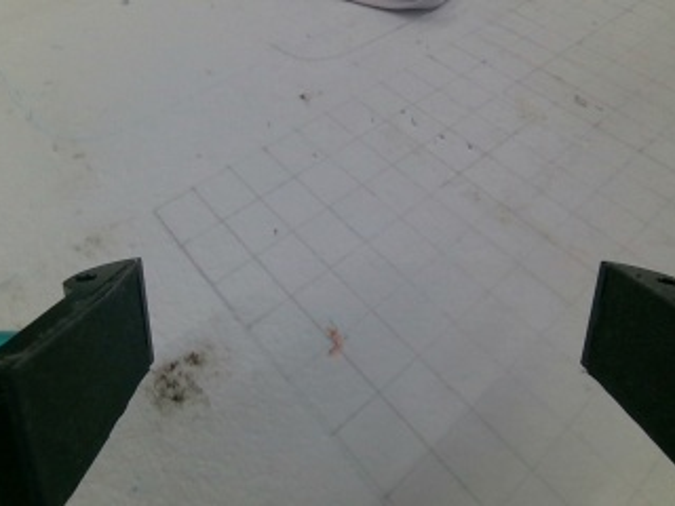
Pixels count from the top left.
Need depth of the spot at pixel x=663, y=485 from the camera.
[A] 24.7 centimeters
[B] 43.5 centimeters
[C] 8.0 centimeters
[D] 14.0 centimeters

[D] 14.0 centimeters

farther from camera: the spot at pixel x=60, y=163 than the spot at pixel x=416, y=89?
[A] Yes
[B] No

[B] No

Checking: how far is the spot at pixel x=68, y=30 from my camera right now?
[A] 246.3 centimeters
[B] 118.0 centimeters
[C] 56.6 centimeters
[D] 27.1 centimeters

[D] 27.1 centimeters

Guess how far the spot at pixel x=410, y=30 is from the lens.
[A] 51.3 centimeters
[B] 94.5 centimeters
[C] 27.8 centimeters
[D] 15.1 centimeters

[C] 27.8 centimeters

